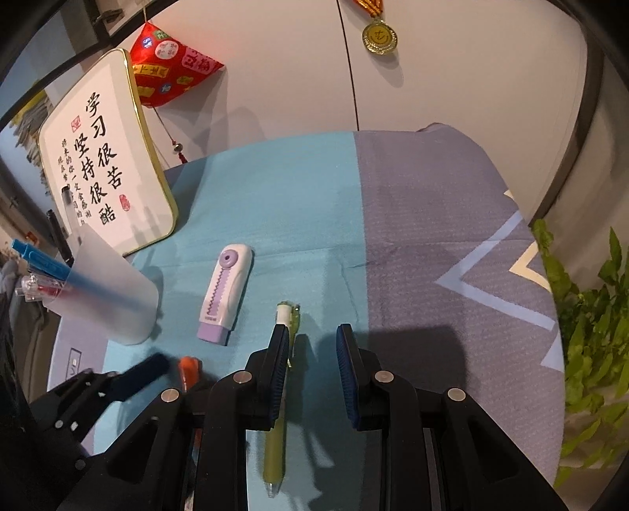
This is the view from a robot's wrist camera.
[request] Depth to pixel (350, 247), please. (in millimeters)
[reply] 178
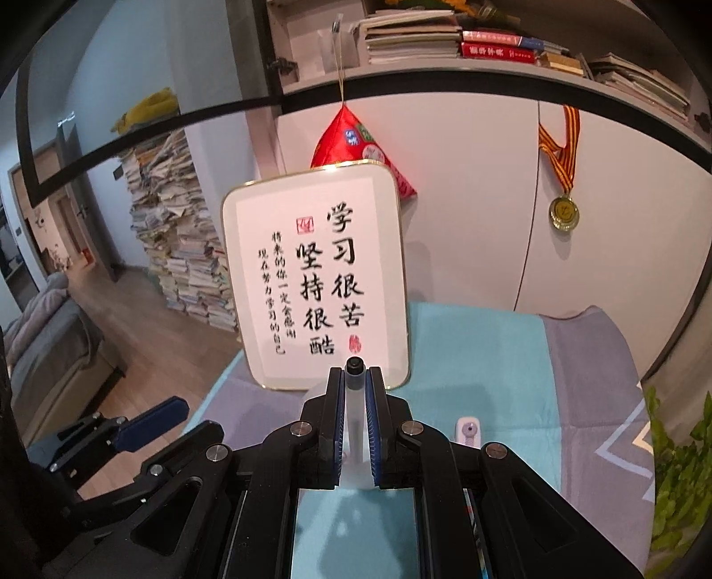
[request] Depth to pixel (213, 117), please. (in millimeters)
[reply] 344
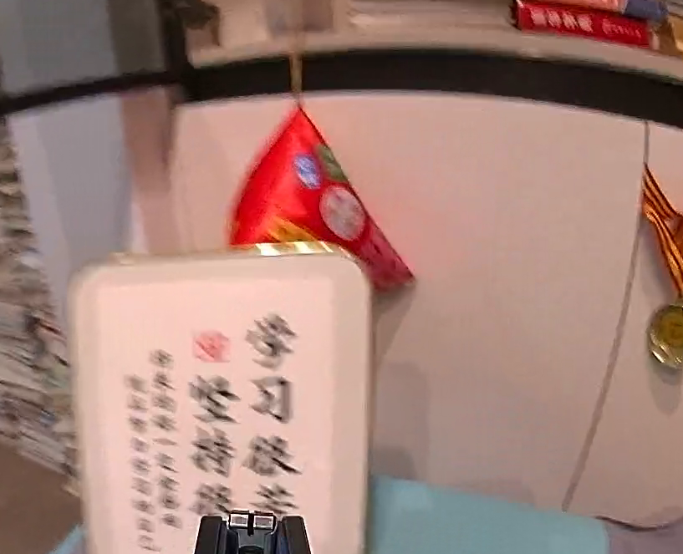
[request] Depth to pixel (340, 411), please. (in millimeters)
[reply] 290
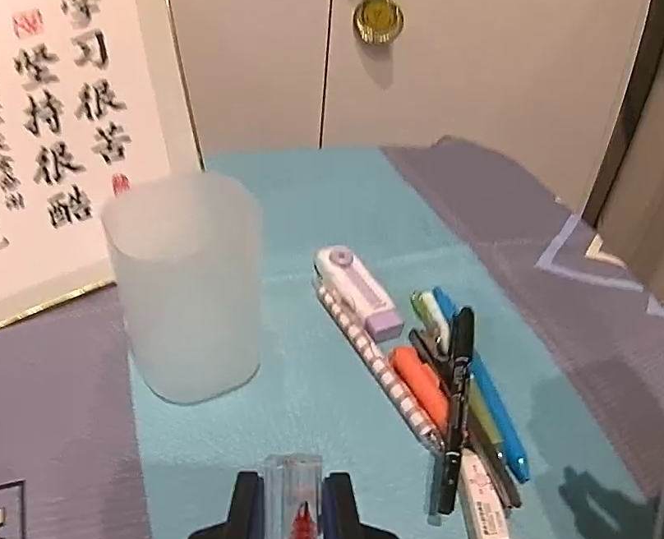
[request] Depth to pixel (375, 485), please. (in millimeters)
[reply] 221
